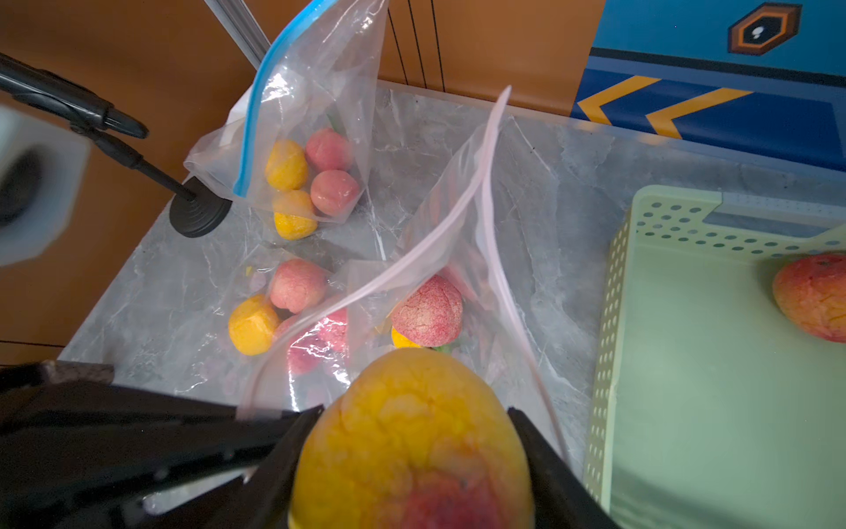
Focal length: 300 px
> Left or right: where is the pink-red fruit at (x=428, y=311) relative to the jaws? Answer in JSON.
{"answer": "right"}
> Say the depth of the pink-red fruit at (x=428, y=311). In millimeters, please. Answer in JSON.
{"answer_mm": 242}
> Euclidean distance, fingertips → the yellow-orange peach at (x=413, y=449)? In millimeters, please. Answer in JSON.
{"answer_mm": 28}
